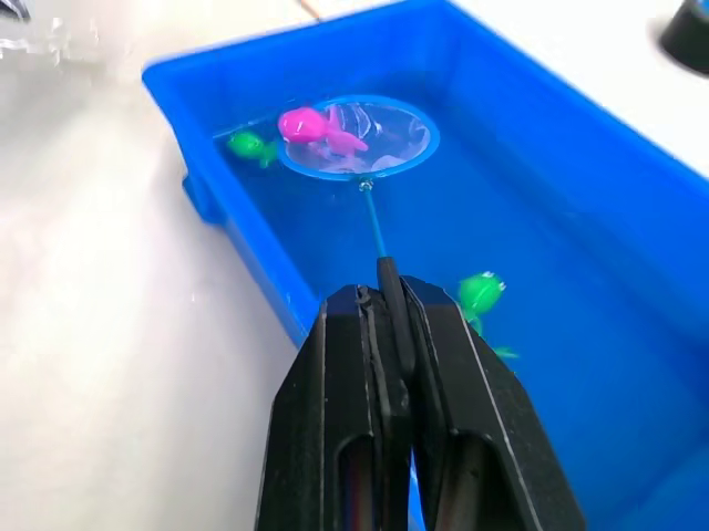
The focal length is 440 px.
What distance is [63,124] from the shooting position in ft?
1.025

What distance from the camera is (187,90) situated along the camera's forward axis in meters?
0.232

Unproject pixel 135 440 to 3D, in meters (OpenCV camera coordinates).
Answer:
(-0.099, 0.081, 0.194)

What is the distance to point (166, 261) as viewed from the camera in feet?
0.806

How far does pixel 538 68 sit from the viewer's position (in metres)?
0.238

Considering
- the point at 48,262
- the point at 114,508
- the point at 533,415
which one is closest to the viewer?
the point at 533,415

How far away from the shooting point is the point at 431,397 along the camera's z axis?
0.199 feet

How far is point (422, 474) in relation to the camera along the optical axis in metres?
0.064

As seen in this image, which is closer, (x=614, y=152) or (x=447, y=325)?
(x=447, y=325)

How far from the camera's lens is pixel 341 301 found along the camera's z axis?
0.078 metres

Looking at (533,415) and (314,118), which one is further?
(314,118)

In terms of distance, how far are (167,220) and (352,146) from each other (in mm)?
128

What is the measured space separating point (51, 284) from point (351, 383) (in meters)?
0.245

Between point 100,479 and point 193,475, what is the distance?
4.0cm

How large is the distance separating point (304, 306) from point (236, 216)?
0.054 m

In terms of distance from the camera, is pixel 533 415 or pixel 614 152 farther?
pixel 614 152

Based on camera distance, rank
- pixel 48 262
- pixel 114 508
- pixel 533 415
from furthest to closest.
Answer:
pixel 48 262, pixel 114 508, pixel 533 415

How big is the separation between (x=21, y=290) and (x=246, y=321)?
0.419 feet

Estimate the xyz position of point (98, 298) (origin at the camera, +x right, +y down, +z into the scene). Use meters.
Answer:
(-0.140, 0.020, 0.234)

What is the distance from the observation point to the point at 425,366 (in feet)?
0.210

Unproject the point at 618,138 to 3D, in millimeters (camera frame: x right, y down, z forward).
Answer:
(132, -62, 216)

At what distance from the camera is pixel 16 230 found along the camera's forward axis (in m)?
0.257
